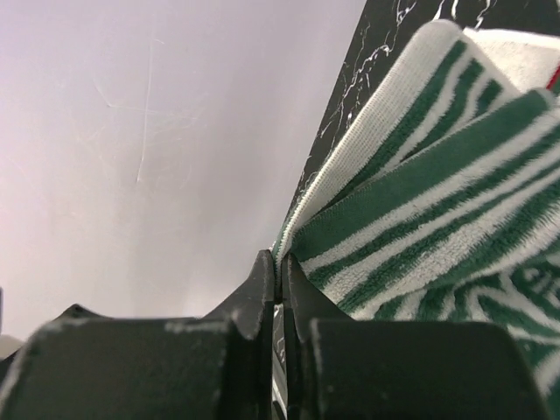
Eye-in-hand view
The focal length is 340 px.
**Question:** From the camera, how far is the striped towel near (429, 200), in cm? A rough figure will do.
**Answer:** About 15 centimeters.

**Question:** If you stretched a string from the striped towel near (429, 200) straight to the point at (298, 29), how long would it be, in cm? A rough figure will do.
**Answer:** About 36 centimeters.

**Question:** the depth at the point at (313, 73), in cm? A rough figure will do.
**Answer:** About 46 centimeters.

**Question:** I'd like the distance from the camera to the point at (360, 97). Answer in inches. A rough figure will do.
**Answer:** About 15 inches.

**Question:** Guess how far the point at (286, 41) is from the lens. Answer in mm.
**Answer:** About 428 millimeters.

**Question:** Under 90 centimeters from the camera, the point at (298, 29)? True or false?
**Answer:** True.

